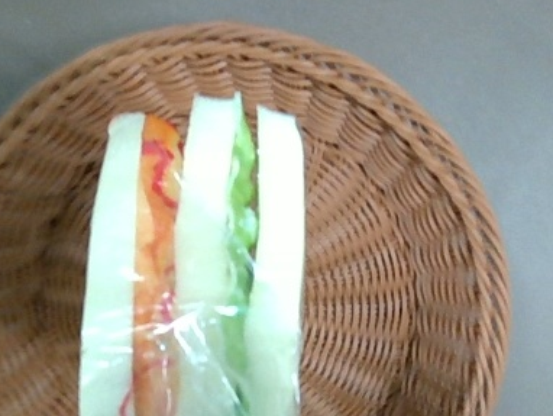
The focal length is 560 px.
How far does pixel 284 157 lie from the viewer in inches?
5.78

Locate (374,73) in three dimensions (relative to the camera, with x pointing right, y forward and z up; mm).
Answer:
(46, 273, 63)

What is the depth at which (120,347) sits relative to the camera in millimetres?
123

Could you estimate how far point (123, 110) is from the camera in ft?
0.994

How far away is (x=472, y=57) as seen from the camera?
0.319 m

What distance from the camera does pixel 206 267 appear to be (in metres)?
0.129

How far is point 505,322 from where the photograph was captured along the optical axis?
10.79 inches

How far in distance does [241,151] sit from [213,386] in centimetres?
5.9

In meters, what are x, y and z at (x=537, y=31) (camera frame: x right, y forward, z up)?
(0.144, 0.317, 0.097)

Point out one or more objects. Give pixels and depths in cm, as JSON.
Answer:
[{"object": "round reddish-brown wicker basket", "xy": [394, 267], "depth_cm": 31.9}, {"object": "sandwich", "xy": [194, 325], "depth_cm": 12.5}]

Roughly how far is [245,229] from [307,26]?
0.212 metres

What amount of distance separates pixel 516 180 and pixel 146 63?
21.3cm

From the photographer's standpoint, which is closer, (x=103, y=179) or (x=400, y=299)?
(x=103, y=179)

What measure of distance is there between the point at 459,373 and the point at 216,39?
20.8cm

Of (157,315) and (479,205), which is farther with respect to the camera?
(479,205)

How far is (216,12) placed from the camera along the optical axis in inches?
12.65

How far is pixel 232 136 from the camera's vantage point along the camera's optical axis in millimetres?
145

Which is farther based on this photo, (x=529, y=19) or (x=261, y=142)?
(x=529, y=19)
